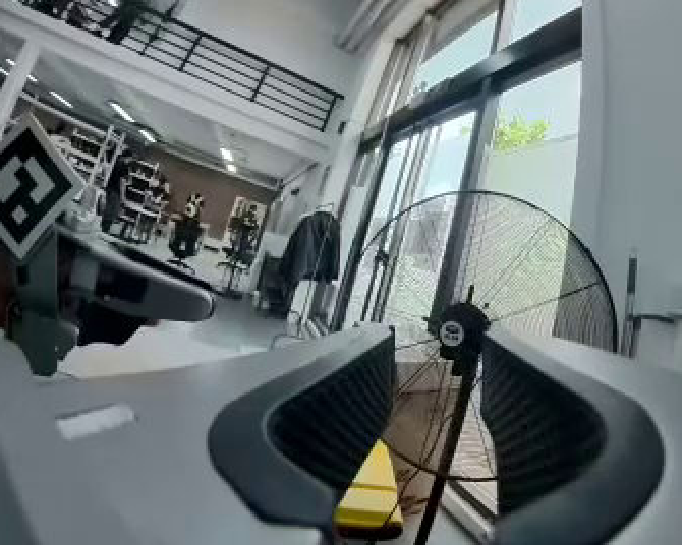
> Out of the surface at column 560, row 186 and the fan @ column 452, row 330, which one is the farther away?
the surface at column 560, row 186
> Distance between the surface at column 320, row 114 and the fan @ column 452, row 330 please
4.57 meters
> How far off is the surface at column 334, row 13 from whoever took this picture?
3.95 meters
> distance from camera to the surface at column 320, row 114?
4.50 meters
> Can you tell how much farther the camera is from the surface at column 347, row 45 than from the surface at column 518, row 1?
2.78 meters
